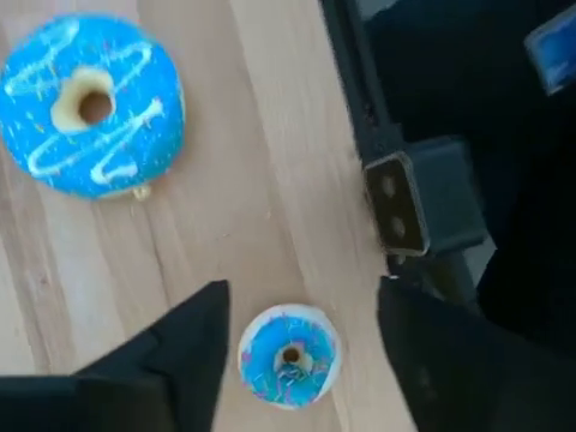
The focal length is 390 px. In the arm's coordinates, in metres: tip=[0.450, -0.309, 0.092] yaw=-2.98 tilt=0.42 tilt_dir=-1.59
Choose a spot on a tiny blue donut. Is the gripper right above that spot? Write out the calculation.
Tiny blue donut: at (289, 355)
Going straight down, the gripper lands at: (273, 270)
Error right in the picture: about 0.006 m
Error up in the picture: about -0.037 m
Picture right, in the arm's axes = (cos(yaw), sin(yaw)) = (cos(-2.98), sin(-2.98)) = (-0.987, -0.161)
Picture up, in the arm's axes = (-sin(yaw), cos(yaw)) = (0.161, -0.987)
Move = error right * picture right + error up * picture up = 0.006 * (-0.987, -0.161) + (-0.037) * (0.161, -0.987) = (-0.012, 0.036) m
Target = tip + move = (0.450, -0.309) + (-0.012, 0.036) = (0.438, -0.273) m
Distance to move = sqrt((-0.012)^2 + 0.036^2) = 0.038 m
Lined up (within 0.02 m)? 0.038 >= 0.02, so no
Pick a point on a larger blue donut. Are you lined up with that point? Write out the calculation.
Larger blue donut: at (89, 106)
Going straight down, the gripper lands at: (273, 270)
Error right in the picture: about -0.080 m
Error up in the picture: about 0.072 m
Picture right, in the arm's axes = (cos(yaw), sin(yaw)) = (cos(-2.98), sin(-2.98)) = (-0.987, -0.161)
Picture up, in the arm's axes = (-sin(yaw), cos(yaw)) = (0.161, -0.987)
Move = error right * picture right + error up * picture up = -0.080 * (-0.987, -0.161) + 0.072 * (0.161, -0.987) = (0.091, -0.058) m
Target = tip + move = (0.450, -0.309) + (0.091, -0.058) = (0.541, -0.367) m
Distance to move = sqrt(0.091^2 + (-0.058)^2) = 0.108 m
Lined up (within 0.02 m)? 0.108 >= 0.02, so no
